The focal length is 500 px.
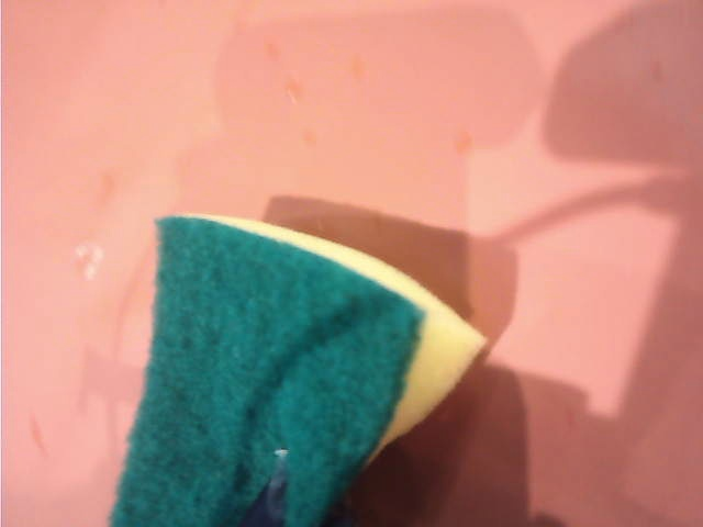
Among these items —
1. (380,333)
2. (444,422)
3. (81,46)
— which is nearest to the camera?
(380,333)

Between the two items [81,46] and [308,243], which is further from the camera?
[81,46]

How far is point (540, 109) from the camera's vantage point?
0.100 m

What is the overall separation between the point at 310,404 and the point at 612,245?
6.1cm

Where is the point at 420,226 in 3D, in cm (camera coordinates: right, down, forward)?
(1.4, -0.8, 11.2)

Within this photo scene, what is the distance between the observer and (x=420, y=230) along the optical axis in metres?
0.112

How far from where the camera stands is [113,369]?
16.4cm

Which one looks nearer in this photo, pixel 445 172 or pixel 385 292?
pixel 385 292

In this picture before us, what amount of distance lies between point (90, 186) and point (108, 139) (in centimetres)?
1.8

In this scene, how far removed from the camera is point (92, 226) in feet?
0.579

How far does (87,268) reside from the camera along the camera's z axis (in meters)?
0.176

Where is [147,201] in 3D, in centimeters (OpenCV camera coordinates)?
(-6.8, -2.0, 16.2)

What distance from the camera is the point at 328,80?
128 millimetres

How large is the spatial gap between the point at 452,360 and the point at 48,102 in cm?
19.9

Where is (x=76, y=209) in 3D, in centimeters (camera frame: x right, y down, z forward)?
(-10.2, -1.9, 18.2)

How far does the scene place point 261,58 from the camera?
14.0cm

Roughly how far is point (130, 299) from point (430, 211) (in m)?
0.106

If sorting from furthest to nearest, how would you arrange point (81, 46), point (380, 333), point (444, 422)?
point (81, 46)
point (444, 422)
point (380, 333)

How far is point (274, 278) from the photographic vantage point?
0.088m

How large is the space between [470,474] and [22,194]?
20.1cm

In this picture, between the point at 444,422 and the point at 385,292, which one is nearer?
the point at 385,292

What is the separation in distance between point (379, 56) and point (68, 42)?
0.467ft

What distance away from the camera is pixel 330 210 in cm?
12.5
